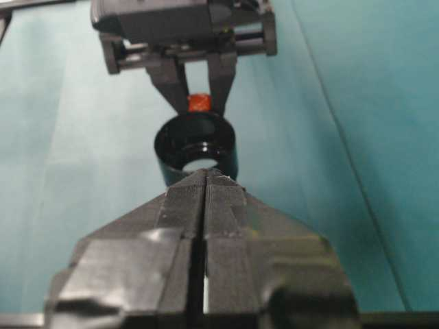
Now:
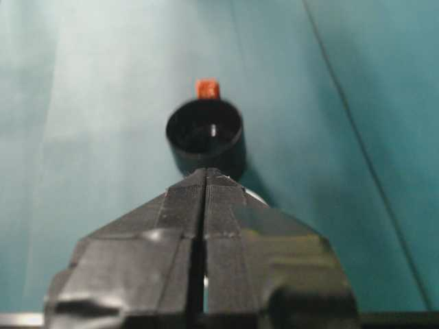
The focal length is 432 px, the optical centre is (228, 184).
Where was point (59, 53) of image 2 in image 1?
[65, 83]
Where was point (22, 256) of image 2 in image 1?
[18, 278]
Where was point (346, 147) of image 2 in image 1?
[342, 180]
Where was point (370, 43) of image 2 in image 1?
[366, 82]
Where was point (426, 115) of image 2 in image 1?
[420, 151]
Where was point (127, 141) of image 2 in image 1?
[128, 169]
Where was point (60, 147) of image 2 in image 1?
[61, 172]
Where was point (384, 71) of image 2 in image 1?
[379, 108]
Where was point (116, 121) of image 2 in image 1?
[118, 149]
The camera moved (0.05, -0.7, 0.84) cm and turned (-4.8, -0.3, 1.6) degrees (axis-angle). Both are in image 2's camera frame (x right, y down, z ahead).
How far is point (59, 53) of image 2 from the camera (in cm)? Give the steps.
Same point in image 1: (65, 83)
Lens distortion: small
With the camera's turn undone = (65, 83) rotated by (4.8, 0.3, -1.6) degrees = (61, 49)
Disparity in y = 49 - 53 = -4 px, too small to triangulate
Depth by eye ≈ 59.6 cm
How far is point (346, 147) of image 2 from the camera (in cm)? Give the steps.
Same point in image 1: (342, 180)
Lens distortion: small
With the camera's turn undone = (342, 180) rotated by (4.8, 0.3, -1.6) degrees = (344, 140)
Disparity in y = 140 - 147 = -7 px, too small to triangulate
Depth by eye ≈ 43.7 cm
